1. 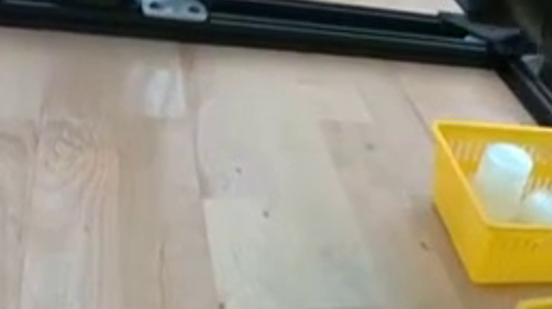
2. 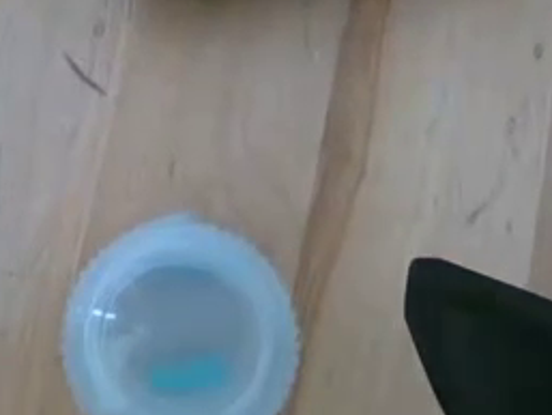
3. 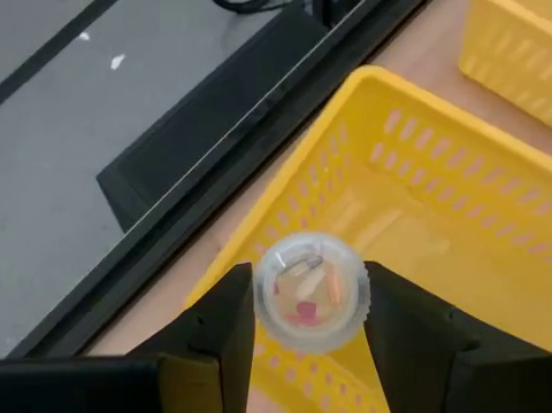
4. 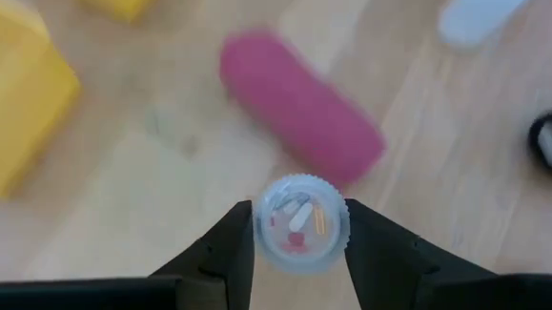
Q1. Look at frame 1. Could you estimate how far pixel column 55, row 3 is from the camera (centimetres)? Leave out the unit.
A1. 60

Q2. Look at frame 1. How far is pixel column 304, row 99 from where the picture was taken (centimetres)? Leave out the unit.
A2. 58

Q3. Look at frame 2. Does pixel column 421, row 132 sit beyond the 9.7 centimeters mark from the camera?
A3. Yes

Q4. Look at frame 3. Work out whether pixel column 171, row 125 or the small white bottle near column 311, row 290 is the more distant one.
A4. pixel column 171, row 125

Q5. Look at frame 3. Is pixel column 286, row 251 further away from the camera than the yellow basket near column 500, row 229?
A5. No

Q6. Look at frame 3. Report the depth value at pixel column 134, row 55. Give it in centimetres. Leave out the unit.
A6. 112

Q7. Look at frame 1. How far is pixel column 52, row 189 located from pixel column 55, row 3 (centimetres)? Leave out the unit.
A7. 21

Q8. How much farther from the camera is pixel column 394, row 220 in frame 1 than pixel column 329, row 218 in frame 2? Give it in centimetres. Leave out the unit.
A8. 31

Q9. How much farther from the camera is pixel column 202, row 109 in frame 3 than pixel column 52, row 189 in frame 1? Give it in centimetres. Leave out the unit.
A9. 12

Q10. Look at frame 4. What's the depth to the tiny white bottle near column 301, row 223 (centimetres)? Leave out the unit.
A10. 9

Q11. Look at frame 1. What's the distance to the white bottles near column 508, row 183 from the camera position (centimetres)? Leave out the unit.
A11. 42

